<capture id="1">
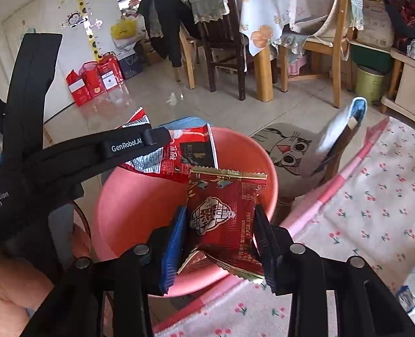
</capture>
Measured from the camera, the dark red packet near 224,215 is 10.5 cm away.
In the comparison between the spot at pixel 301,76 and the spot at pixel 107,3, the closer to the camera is the spot at pixel 301,76.
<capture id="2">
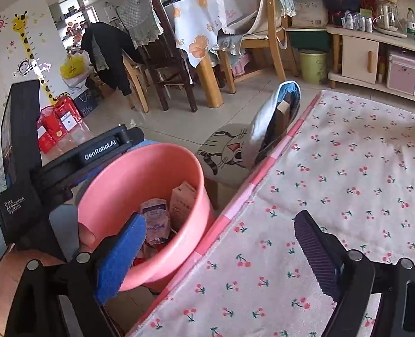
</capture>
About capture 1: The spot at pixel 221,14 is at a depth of 86.3 cm.
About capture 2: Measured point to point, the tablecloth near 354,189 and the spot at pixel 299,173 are 8.0 cm apart.
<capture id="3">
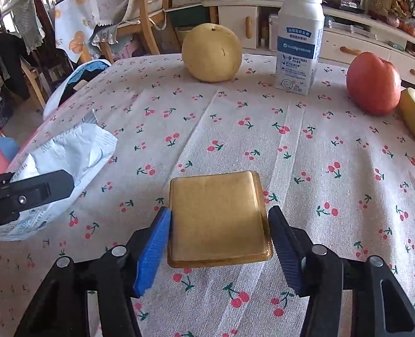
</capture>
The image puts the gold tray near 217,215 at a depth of 11.6 cm.
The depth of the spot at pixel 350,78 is 18.0 cm.
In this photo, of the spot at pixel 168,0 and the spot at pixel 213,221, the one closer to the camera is the spot at pixel 213,221.
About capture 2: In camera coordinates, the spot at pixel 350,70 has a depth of 94.4 cm.
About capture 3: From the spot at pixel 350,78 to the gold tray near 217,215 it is 21.9 cm.
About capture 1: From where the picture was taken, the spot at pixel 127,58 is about 240.0 cm away.
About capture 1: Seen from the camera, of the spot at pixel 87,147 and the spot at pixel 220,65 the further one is the spot at pixel 220,65.
